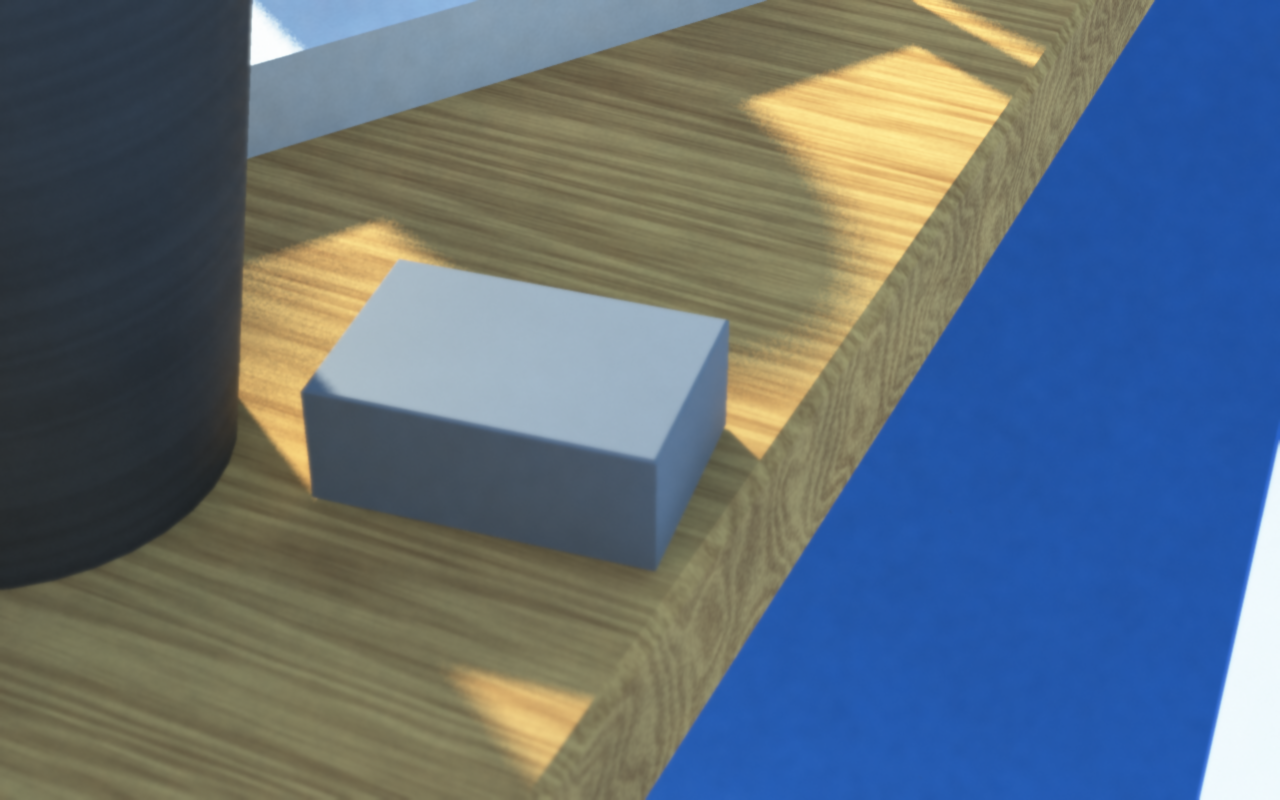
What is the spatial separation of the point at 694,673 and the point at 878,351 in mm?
71

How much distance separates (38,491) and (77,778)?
0.126 feet

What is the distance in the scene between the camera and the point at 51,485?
0.285 m

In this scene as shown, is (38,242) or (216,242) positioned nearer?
(38,242)

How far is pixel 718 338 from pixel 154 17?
0.306 feet

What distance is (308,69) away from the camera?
0.380 m

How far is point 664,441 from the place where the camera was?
29.0 cm

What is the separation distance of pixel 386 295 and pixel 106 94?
0.071m

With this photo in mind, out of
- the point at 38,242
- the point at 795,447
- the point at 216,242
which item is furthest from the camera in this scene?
the point at 795,447

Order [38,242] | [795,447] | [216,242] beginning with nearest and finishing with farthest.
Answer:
1. [38,242]
2. [216,242]
3. [795,447]

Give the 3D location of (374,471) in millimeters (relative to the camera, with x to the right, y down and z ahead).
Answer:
(-36, 10, 303)

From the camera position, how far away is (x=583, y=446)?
289 mm

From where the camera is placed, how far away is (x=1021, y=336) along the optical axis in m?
1.000

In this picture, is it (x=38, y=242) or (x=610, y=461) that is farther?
(x=610, y=461)

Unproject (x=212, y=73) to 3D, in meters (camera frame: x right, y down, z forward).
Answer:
(-0.051, -0.039, 0.268)

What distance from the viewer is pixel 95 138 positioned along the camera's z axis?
0.254 m

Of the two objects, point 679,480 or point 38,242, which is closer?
point 38,242

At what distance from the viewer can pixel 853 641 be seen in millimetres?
1152

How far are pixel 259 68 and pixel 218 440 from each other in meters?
0.090

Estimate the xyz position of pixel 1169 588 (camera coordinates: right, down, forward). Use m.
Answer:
(0.247, 0.088, 1.042)

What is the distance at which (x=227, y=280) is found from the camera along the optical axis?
0.294 m

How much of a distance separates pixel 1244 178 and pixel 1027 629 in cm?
28.1

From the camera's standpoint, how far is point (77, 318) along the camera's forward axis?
10.60 inches
